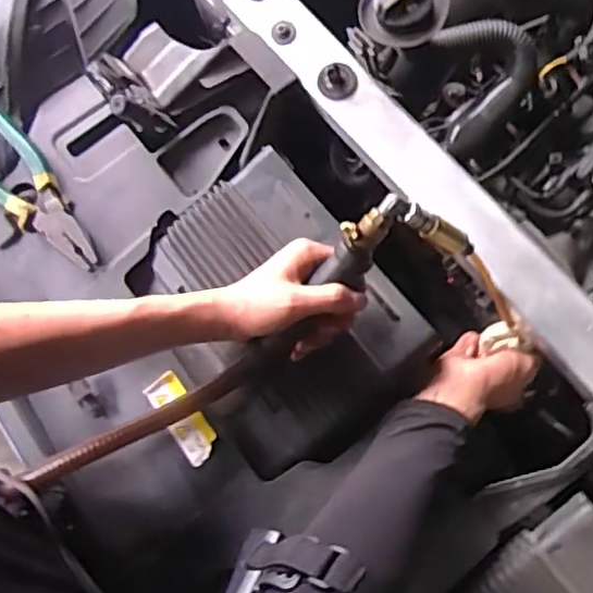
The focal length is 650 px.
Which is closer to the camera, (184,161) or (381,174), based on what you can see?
(381,174)

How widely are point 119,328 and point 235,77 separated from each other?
0.272 metres

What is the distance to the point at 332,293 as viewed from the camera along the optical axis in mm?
464

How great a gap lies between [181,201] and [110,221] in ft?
0.216

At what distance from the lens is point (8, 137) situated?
627 mm

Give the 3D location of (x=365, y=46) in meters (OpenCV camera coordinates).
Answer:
(0.059, -0.214, 0.551)

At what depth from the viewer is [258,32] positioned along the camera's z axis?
605mm

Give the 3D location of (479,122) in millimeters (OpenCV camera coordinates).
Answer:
(178, -170, 617)

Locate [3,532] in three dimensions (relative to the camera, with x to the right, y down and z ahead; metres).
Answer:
(-0.181, 0.147, 0.427)

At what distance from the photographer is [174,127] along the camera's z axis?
61.9cm

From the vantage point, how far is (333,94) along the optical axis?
1.899 feet

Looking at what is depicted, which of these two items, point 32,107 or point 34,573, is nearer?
point 34,573

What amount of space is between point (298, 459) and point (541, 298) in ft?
0.772

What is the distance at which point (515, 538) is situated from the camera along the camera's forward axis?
0.495 meters

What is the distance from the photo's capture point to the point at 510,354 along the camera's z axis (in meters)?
0.540

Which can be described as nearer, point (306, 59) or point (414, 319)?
point (414, 319)

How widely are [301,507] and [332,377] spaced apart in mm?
102

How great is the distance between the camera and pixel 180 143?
61.6cm

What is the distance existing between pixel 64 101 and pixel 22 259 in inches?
6.36

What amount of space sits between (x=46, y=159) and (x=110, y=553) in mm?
356

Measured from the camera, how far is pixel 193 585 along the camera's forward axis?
522mm

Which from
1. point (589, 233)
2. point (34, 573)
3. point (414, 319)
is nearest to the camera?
point (34, 573)

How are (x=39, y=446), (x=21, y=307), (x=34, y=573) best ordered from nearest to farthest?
1. (x=34, y=573)
2. (x=21, y=307)
3. (x=39, y=446)
